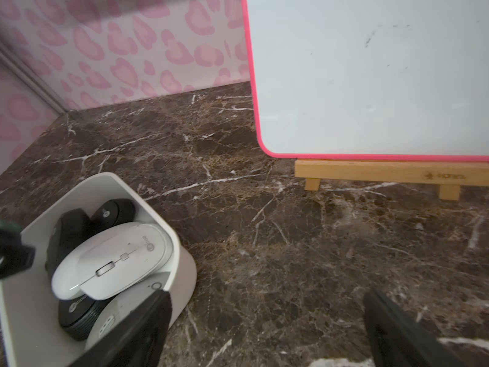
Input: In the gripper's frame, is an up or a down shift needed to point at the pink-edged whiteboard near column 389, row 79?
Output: Up.
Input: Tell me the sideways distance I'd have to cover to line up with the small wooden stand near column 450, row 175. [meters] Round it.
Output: 0.18 m to the right.
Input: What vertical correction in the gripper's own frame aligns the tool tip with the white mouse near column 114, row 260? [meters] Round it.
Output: 0.09 m down.
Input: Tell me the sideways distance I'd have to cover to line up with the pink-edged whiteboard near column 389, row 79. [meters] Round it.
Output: 0.12 m to the right.
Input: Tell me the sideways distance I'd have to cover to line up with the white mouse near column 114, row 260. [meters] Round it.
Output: 0.17 m to the left.
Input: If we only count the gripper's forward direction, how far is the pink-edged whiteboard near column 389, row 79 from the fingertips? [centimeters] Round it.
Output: 16 cm.
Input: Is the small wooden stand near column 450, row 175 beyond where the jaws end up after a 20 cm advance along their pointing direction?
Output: No.
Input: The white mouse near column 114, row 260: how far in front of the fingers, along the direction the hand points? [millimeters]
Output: 108 mm.
